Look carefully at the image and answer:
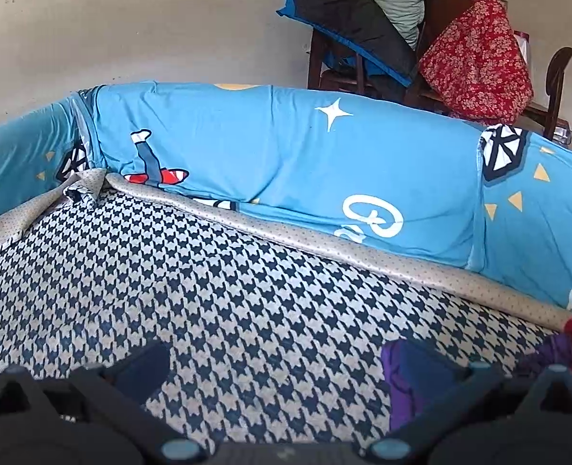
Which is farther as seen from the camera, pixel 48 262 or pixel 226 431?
pixel 48 262

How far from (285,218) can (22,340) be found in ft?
1.190

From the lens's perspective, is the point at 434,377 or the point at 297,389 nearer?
the point at 434,377

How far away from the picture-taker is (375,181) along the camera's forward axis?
0.410 meters

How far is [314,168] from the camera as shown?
1.445 ft

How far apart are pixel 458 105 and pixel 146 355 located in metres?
1.273

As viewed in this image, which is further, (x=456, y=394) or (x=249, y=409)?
(x=249, y=409)

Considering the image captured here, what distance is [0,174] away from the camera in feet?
1.517

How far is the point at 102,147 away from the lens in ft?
2.014

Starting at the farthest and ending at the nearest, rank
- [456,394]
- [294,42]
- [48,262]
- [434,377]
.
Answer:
[294,42] > [48,262] > [434,377] > [456,394]

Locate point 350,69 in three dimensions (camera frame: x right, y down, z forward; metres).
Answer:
(0.274, -0.707, 1.407)

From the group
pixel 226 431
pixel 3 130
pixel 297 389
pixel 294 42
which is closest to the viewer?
pixel 226 431

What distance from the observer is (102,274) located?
39.8cm

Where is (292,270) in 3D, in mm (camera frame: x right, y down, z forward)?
(8, 43, 407)

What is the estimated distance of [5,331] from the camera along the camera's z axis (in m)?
0.309

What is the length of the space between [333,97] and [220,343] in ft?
1.043

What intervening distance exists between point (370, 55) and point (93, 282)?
1.224 metres

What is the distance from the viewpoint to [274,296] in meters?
0.372

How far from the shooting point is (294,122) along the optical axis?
43.8cm

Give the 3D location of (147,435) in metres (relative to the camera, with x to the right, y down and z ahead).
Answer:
(-0.028, 0.041, 0.060)

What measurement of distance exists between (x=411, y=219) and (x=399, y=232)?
0.023 m

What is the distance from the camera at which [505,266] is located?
0.352 m

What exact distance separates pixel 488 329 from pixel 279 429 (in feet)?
0.776
